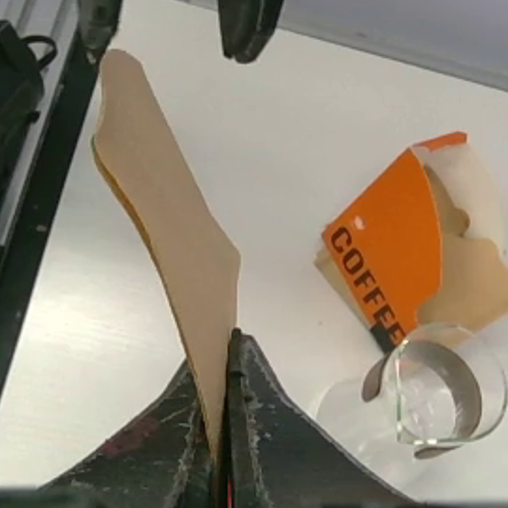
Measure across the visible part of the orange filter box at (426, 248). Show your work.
Physical size ~ 13.6 cm
Opposite edges: (343, 296), (499, 208)
Apparent size = sqrt((499 - 343)**2 + (296 - 208)**2) = 179 px
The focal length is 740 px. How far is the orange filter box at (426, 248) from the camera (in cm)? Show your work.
Depth = focal length * physical size / apparent size = 740 * 13.6 / 179 = 56.2 cm
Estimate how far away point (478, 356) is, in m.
0.45
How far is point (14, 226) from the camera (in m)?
0.56
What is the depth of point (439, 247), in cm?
49.8
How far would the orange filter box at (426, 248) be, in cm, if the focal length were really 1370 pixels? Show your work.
Depth = focal length * physical size / apparent size = 1370 * 13.6 / 179 = 104.1 cm
